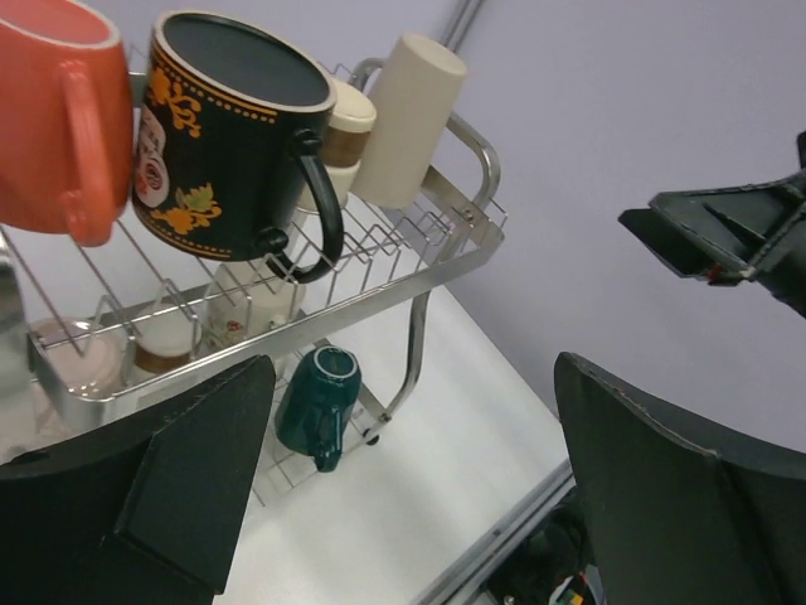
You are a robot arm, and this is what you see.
Would lining up on the teal mug mean heading right? Return a boolean. -> false
Estimate how far from the lens the teal mug is. I need it in inches. Don't use digits. -> twenty inches
